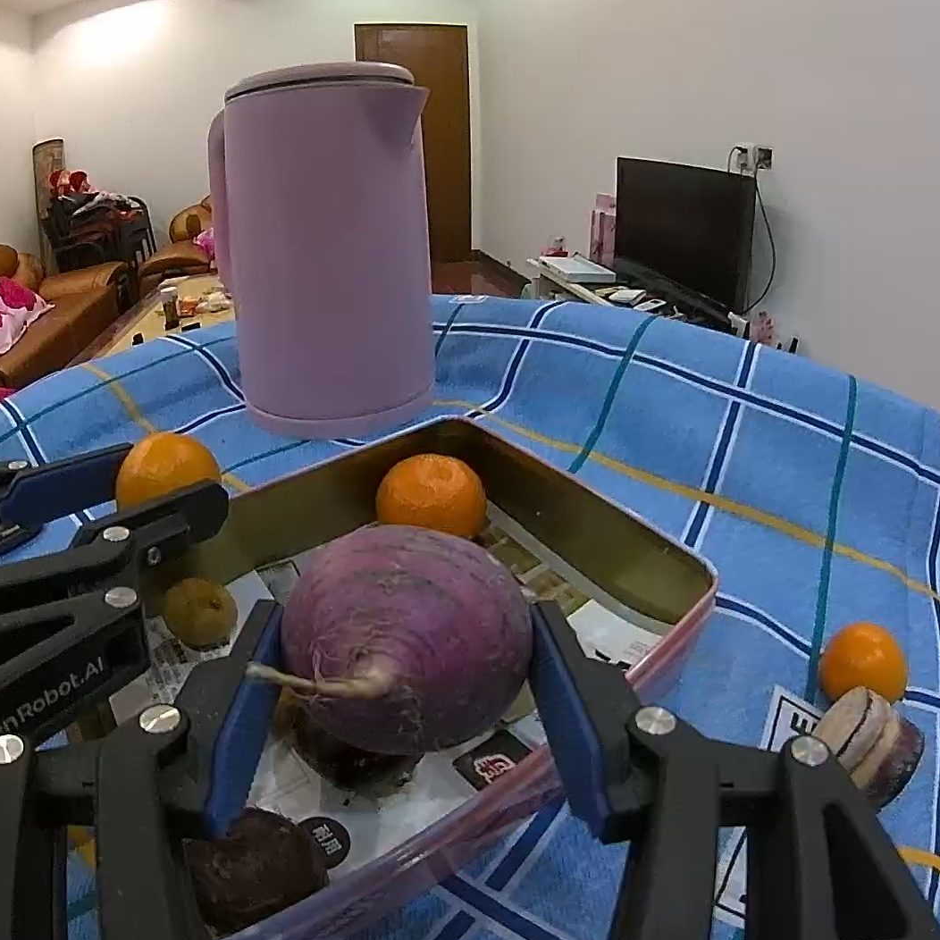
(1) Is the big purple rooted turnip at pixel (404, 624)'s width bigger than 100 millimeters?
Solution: no
